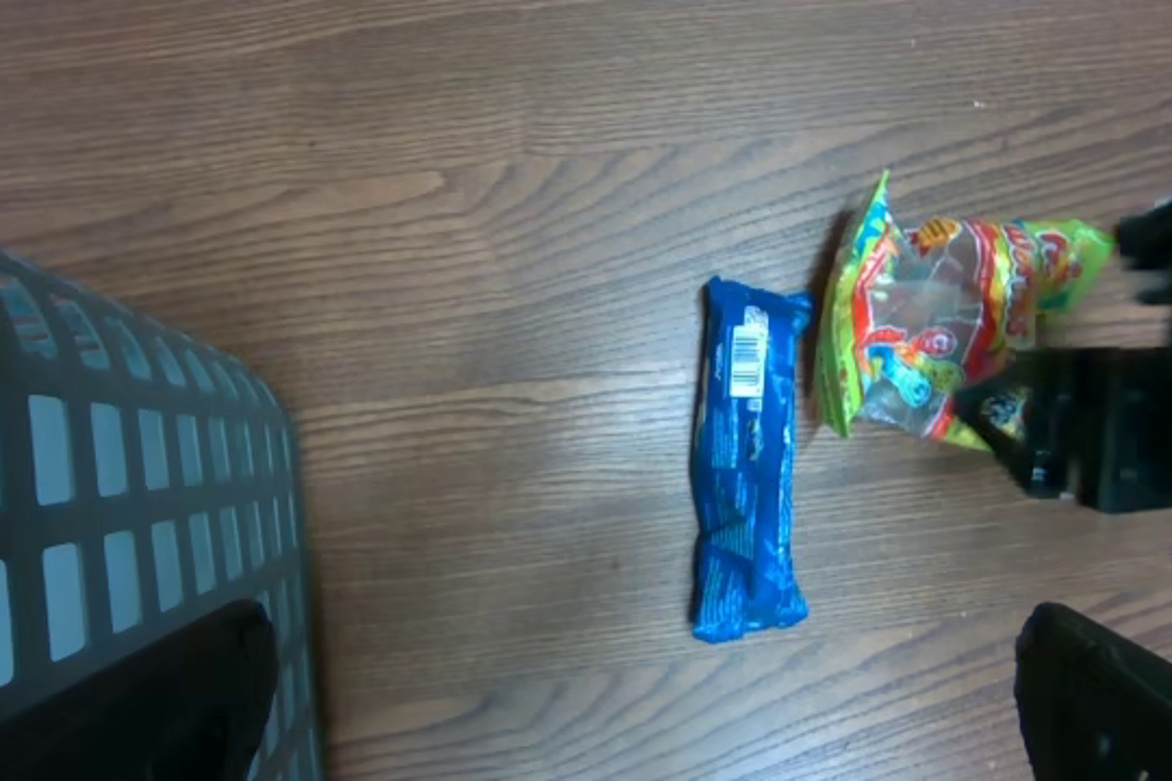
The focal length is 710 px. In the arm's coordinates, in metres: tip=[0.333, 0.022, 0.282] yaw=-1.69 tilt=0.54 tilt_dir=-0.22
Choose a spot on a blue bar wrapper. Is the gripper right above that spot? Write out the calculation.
Blue bar wrapper: pixel (747, 597)
Going straight down, the gripper lands at: (601, 497)
Offset right in the image ~ 0.077 m
Offset up in the image ~ -0.050 m
Image right, in the arm's axes = (cos(yaw), sin(yaw)) = (cos(-1.69), sin(-1.69)) = (-0.119, -0.993)
Image up, in the arm's axes = (-sin(yaw), cos(yaw)) = (0.993, -0.119)
Move = offset right * image right + offset up * image up = 0.077 * (-0.119, -0.993) + (-0.050) * (0.993, -0.119) = (-0.059, -0.071) m
New position = tip + move = (0.333, 0.022) + (-0.059, -0.071) = (0.274, -0.049) m
Length of the move = sqrt((-0.059)**2 + (-0.071)**2) = 0.092 m
Lined up (within 0.02 m)? 0.092 >= 0.02, so no
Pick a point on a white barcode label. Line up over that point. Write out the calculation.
White barcode label: pixel (747, 335)
Going straight down, the gripper lands at: (601, 497)
Offset right in the image ~ 0.074 m
Offset up in the image ~ 0.086 m
Image right, in the arm's axes = (cos(yaw), sin(yaw)) = (cos(-1.69), sin(-1.69)) = (-0.119, -0.993)
Image up, in the arm's axes = (-sin(yaw), cos(yaw)) = (0.993, -0.119)
Move = offset right * image right + offset up * image up = 0.074 * (-0.119, -0.993) + 0.086 * (0.993, -0.119) = (0.077, -0.084) m
New position = tip + move = (0.333, 0.022) + (0.077, -0.084) = (0.410, -0.062) m
Length of the move = sqrt(0.077**2 + (-0.084)**2) = 0.114 m
Lined up to begin with (within 0.02 m)? 0.114 >= 0.02, so no
